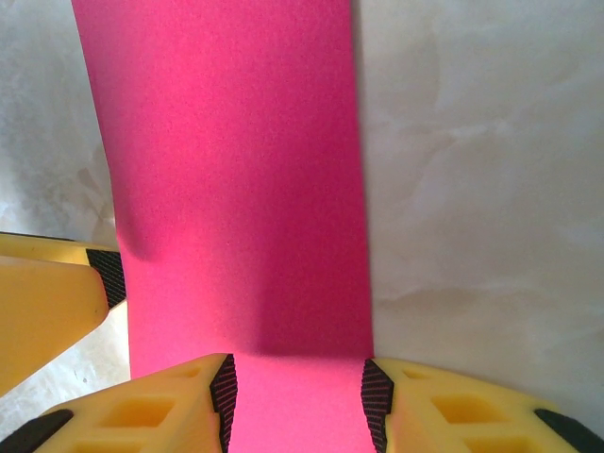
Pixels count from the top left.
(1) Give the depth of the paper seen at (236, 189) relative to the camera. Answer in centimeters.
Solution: 9.9
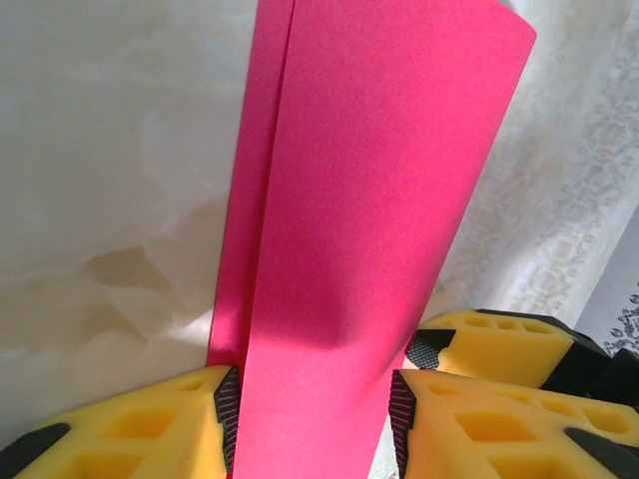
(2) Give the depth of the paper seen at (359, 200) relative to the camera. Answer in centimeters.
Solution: 9.9
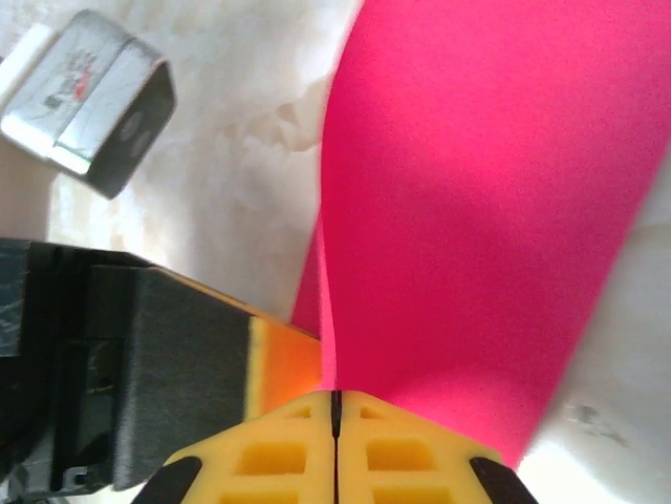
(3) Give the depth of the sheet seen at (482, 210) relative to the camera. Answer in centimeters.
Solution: 11.6
